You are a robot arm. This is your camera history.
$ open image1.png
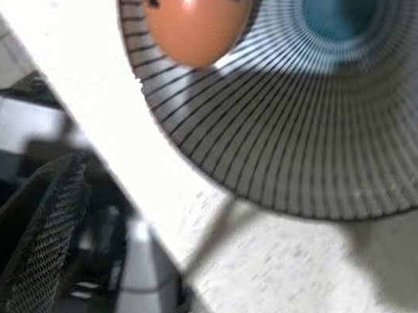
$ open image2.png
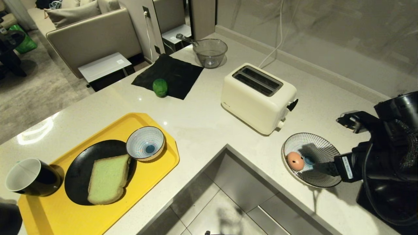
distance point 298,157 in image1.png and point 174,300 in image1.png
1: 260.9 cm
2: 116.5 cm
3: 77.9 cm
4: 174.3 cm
3
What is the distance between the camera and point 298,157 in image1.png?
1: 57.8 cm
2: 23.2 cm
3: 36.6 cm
2
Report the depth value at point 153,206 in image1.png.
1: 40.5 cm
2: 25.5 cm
2
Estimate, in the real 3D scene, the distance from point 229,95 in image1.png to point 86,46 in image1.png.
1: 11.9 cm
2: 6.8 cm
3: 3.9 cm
2
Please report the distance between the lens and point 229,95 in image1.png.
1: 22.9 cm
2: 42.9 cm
1
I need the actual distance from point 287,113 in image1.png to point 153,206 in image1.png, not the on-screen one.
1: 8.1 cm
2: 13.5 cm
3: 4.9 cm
1
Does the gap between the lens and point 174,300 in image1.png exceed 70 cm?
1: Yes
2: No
1
